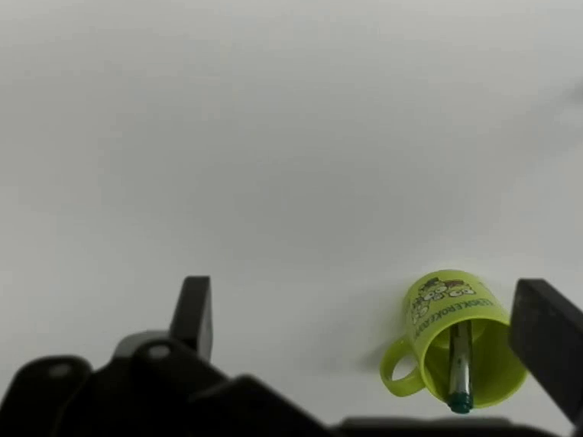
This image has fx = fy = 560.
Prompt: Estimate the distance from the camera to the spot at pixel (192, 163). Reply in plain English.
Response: That's 50.4 cm.

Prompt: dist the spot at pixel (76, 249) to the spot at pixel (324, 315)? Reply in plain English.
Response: Roughly 25.0 cm.

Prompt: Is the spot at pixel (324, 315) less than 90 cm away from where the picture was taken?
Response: yes

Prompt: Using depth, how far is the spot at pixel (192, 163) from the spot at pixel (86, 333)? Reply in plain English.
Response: Around 21.3 cm.

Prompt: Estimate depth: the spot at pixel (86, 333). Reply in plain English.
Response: 55.9 cm.

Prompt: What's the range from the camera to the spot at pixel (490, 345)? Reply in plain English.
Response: It's roughly 51.0 cm from the lens.

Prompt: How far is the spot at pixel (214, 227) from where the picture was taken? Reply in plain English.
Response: 52.2 cm from the camera.

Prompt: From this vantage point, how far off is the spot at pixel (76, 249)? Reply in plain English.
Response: Somewhere near 53.3 cm.

